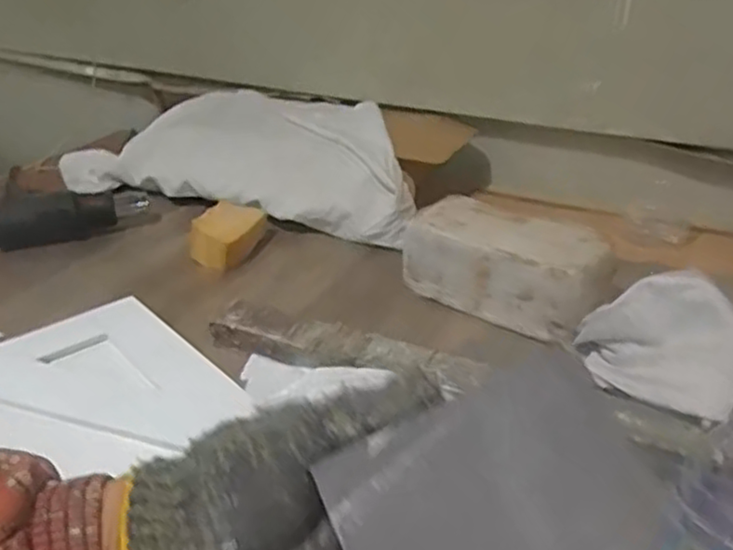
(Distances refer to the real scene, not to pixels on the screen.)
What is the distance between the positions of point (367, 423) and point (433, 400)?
0.93 inches

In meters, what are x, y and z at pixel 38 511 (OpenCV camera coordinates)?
(-0.122, 0.088, 0.256)

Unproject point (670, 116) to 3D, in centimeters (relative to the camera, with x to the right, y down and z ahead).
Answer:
(46.6, -24.2, 114.2)

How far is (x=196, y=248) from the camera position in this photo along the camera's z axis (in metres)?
0.991

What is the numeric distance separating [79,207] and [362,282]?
18.20 inches

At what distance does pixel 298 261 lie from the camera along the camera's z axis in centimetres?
102.3

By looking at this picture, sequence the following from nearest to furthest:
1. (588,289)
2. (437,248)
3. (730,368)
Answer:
(730,368), (588,289), (437,248)

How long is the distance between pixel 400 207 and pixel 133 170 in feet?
1.737

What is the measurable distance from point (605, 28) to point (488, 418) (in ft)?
3.374

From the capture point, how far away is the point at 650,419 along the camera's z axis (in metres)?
0.662

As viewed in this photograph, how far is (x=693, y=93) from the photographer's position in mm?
1122

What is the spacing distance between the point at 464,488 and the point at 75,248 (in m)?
0.946

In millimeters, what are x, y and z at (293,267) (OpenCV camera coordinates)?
(-104, -10, 1005)

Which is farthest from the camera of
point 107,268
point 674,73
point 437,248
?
point 674,73

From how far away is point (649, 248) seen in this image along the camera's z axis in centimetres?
105.1

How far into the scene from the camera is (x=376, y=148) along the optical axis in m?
1.079

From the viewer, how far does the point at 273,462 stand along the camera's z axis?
0.797 feet

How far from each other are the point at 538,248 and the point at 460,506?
0.629 metres

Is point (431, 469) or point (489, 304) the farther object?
point (489, 304)

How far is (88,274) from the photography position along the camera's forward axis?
981mm

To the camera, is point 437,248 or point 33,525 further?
point 437,248

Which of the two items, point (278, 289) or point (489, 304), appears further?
point (278, 289)

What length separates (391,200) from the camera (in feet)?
3.352
